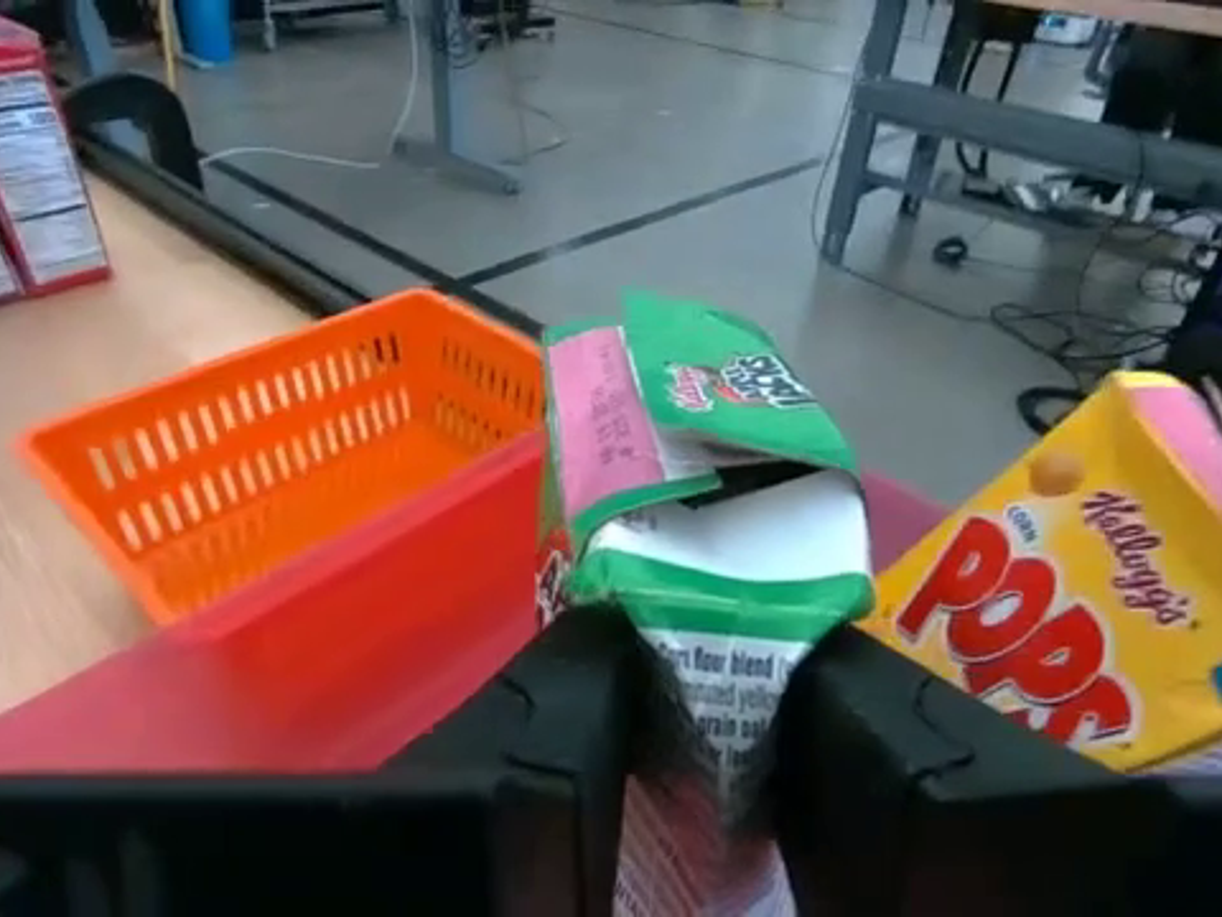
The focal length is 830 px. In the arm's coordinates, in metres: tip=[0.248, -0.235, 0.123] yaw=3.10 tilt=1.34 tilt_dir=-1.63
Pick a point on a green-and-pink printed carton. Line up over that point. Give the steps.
Green-and-pink printed carton: at (686, 434)
Spot straight below the gripper: (678, 604)
Offset right in the picture ≈ -0.002 m
Offset up in the picture ≈ -0.003 m
Picture right, in the arm's axes = (cos(yaw), sin(yaw)) = (cos(3.10), sin(3.10)) = (-0.999, 0.042)
Picture up, in the arm's axes = (-sin(yaw), cos(yaw)) = (-0.042, -0.999)
Move = offset right * picture right + offset up * picture up = -0.002 * (-0.999, 0.042) + (-0.003) * (-0.042, -0.999) = (0.002, 0.003) m
Goal = tip + move = (0.248, -0.235) + (0.002, 0.003) = (0.250, -0.232) m
Length of the move = sqrt(0.002^2 + 0.003^2) = 0.004 m
Already lined up (within 0.02 m)? 0.004 < 0.02, so yes
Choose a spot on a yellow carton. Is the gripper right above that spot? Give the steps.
Yellow carton: at (1106, 587)
Spot straight below the gripper: (678, 604)
Offset right in the picture ≈ 0.081 m
Offset up in the picture ≈ 0.028 m
Picture right, in the arm's axes = (cos(yaw), sin(yaw)) = (cos(3.10), sin(3.10)) = (-0.999, 0.042)
Picture up, in the arm's axes = (-sin(yaw), cos(yaw)) = (-0.042, -0.999)
Move = offset right * picture right + offset up * picture up = 0.081 * (-0.999, 0.042) + 0.028 * (-0.042, -0.999) = (-0.082, -0.025) m
Goal = tip + move = (0.248, -0.235) + (-0.082, -0.025) = (0.166, -0.260) m
Length of the move = sqrt((-0.082)^2 + (-0.025)^2) = 0.086 m
Lined up (within 0.02 m)? 0.086 >= 0.02, so no
